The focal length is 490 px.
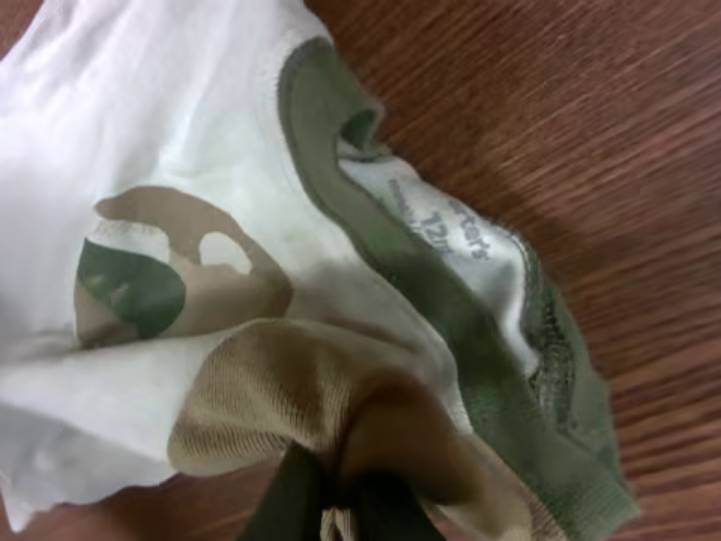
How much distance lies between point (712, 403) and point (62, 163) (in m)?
0.198

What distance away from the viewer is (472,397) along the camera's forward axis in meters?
0.115

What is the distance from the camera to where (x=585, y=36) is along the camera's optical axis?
0.322ft

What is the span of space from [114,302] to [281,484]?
0.125 meters

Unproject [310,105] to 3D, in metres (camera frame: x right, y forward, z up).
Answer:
(-0.012, 0.116, 0.039)

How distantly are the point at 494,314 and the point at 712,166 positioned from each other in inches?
2.02

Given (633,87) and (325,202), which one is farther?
(325,202)

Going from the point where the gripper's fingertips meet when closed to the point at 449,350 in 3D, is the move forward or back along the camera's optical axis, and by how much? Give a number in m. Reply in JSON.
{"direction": "forward", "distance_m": 0.021}

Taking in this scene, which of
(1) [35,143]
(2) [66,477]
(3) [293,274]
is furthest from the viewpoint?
(2) [66,477]

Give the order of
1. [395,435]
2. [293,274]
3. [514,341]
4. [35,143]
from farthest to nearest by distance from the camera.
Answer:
[35,143] > [293,274] > [514,341] > [395,435]

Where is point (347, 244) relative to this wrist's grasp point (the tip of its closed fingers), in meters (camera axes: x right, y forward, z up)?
(0.000, 0.028, 0.041)

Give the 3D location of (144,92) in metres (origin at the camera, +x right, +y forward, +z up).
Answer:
(-0.061, 0.136, 0.051)

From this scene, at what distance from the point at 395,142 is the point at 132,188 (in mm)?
86

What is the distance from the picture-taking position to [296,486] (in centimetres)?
6.7

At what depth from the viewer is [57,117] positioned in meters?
0.157

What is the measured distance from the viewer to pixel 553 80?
4.03 inches

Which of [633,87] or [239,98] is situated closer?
[633,87]

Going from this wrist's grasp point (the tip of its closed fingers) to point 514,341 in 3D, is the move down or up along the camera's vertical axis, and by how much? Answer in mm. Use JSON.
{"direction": "up", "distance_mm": 18}

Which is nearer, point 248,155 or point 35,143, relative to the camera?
point 248,155

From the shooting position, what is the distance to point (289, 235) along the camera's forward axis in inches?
5.15

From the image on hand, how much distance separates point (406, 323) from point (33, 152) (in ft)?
0.481

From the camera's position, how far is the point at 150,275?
15.7 cm

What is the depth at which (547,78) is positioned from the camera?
0.103 meters

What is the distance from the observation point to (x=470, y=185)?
0.379 feet

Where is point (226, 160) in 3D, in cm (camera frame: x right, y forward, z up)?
(-3.6, 13.1, 3.0)

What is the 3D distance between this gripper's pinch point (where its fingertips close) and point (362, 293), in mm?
41

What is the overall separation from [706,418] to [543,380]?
0.115ft
